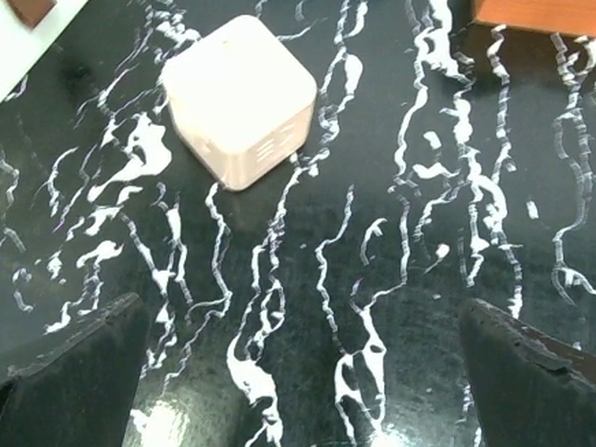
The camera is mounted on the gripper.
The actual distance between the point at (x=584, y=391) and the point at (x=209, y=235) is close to 8.9 inches.
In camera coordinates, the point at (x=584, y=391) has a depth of 3.3 inches.
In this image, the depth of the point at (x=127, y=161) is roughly 11.9 inches.
